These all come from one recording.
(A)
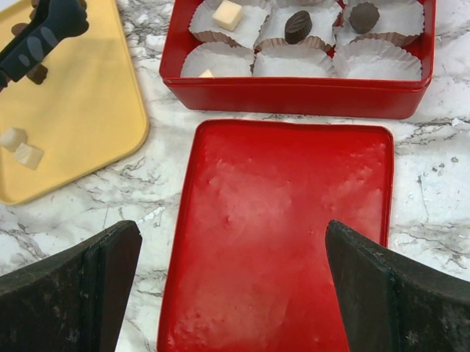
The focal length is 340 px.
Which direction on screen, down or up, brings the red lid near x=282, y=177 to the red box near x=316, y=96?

up

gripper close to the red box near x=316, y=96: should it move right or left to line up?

right

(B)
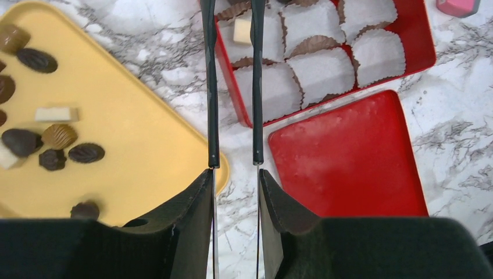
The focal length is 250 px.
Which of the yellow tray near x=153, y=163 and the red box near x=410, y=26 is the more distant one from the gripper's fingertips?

the red box

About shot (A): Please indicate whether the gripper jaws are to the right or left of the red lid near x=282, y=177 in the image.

left

